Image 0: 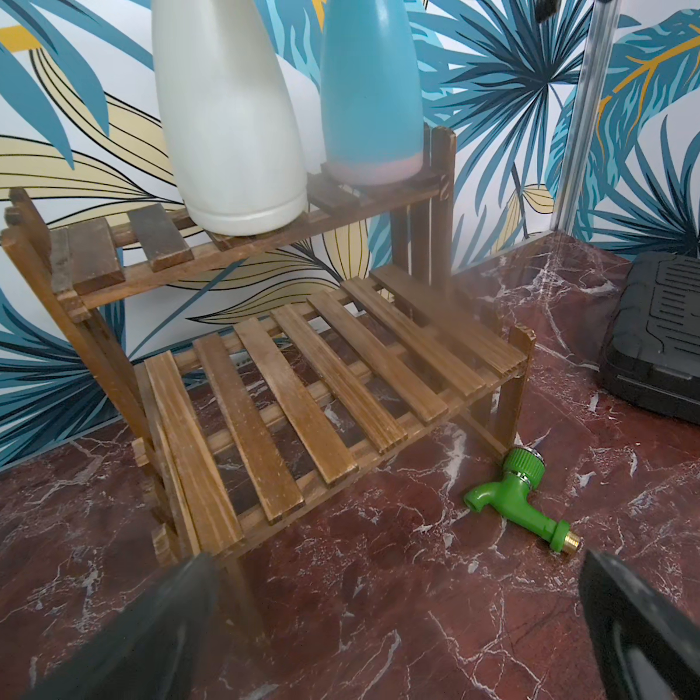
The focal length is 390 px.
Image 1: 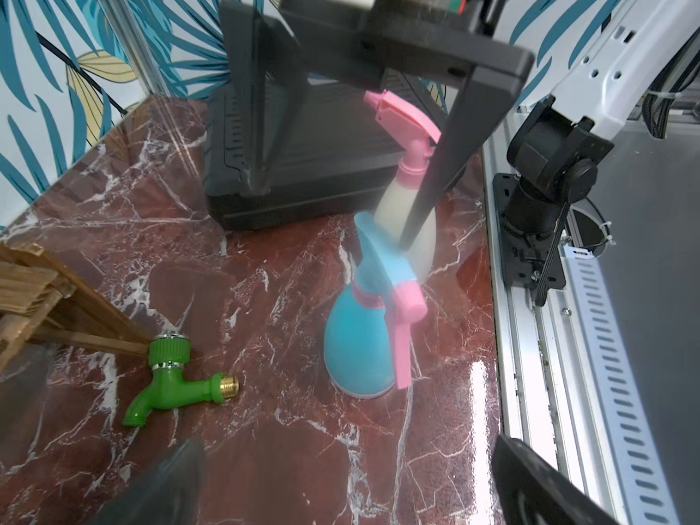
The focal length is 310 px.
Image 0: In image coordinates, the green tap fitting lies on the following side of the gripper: right.
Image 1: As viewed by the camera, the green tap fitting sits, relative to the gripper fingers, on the left.
